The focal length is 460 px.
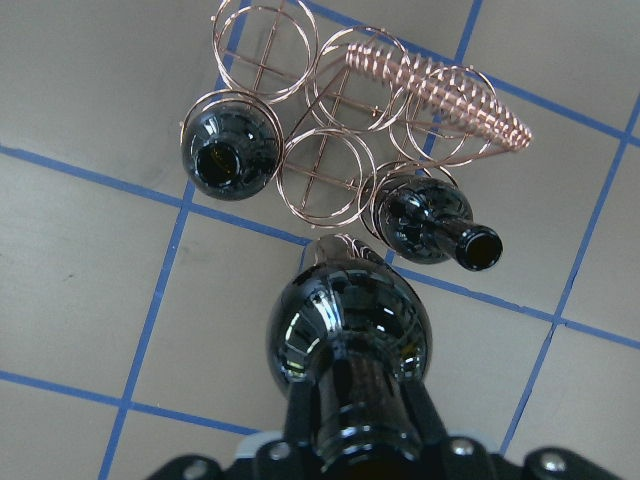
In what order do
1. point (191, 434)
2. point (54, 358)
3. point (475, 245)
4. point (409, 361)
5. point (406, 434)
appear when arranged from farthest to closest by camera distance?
point (191, 434)
point (54, 358)
point (475, 245)
point (409, 361)
point (406, 434)

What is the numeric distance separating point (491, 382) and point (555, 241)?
195 mm

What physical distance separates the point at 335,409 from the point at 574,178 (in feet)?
1.77

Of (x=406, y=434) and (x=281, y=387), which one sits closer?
(x=406, y=434)

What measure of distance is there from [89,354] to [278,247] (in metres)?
0.24

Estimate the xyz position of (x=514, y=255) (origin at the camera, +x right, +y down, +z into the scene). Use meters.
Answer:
(0.231, 0.022, 0.566)

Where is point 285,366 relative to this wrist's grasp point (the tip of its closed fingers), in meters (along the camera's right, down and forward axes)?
(-0.027, -0.008, 0.025)

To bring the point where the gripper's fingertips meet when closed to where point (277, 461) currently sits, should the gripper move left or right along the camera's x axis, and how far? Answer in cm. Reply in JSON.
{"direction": "left", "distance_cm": 2.2}

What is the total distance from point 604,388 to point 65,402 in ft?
2.22

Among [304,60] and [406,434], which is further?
[304,60]

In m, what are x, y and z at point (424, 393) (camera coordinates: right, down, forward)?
(0.031, 0.050, 0.147)

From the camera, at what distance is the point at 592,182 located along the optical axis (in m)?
0.56

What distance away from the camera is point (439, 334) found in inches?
22.41

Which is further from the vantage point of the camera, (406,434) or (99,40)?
(99,40)

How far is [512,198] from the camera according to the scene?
552 mm

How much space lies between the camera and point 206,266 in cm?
51.5

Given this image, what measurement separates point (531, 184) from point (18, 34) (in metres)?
0.57

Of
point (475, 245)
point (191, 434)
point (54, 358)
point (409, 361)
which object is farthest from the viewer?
point (191, 434)

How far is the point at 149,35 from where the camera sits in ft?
1.53

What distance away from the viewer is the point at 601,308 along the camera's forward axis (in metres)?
0.60

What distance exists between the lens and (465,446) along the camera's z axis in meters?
0.11

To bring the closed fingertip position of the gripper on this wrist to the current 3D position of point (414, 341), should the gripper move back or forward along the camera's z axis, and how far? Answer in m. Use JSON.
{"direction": "forward", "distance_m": 0.022}

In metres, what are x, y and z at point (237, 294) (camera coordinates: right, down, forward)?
(-0.101, 0.065, 0.525)

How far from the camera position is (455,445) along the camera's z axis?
0.369 feet

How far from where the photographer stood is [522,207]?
1.825ft

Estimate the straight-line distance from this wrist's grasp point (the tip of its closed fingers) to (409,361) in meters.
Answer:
0.03

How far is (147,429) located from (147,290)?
16.8 cm
